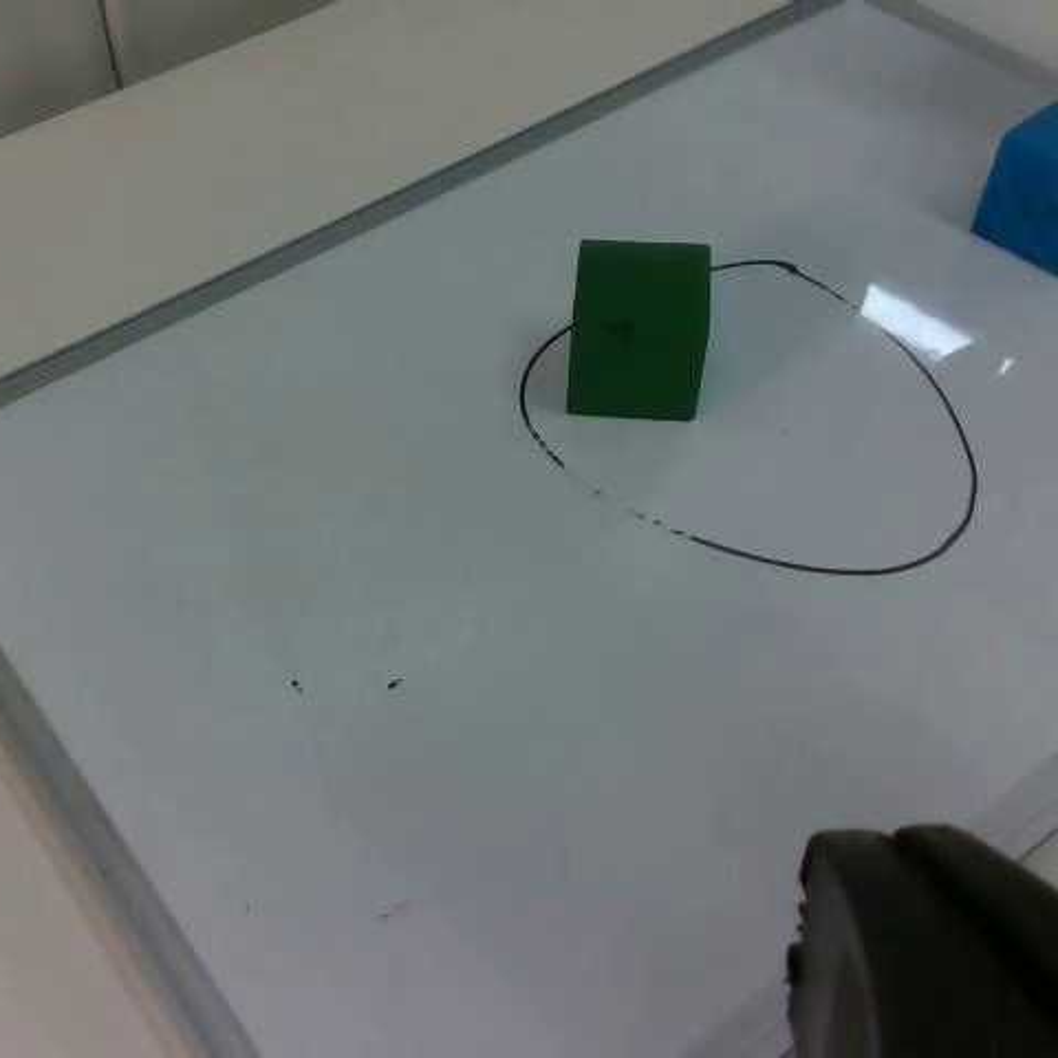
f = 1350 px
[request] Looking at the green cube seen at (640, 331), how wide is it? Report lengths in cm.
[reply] A grasp on the green cube seen at (640, 331) requires a jaw opening of about 5.0 cm.
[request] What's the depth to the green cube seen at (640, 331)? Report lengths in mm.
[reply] Looking through the camera, the green cube seen at (640, 331) is about 504 mm away.
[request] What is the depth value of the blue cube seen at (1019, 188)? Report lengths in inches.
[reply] The blue cube seen at (1019, 188) sits 22.4 in from the camera.
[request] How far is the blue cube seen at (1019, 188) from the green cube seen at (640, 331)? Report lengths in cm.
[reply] A string stretched from the blue cube seen at (1019, 188) to the green cube seen at (640, 331) would measure 19.5 cm.
